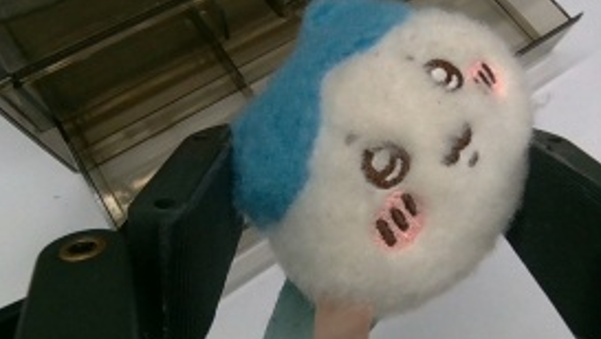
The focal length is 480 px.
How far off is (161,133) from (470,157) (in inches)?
6.84

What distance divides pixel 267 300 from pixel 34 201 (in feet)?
0.356

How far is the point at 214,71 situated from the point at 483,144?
17.8 centimetres

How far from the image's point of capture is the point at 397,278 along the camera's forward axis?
0.232 feet

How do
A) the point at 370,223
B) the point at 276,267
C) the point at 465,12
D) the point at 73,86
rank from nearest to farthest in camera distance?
the point at 370,223 < the point at 73,86 < the point at 276,267 < the point at 465,12

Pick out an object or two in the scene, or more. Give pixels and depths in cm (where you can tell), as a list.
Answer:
- smoky transparent drawer box [97, 25]
- small round plush toy [392, 157]: 7.1 cm

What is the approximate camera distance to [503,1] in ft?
0.812

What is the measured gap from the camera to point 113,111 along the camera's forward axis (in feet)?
0.736

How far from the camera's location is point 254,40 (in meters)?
0.238

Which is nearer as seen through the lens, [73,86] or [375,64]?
[375,64]

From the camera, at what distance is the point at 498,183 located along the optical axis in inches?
2.91

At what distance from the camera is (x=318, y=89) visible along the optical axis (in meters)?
0.074

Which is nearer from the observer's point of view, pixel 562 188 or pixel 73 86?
pixel 562 188

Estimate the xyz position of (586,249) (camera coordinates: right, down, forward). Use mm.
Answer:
(45, 13, 71)

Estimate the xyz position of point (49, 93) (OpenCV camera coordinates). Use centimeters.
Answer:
(-8.5, -2.6, 17.0)

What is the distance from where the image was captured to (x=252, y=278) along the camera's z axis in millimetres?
199

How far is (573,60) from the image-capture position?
238 millimetres
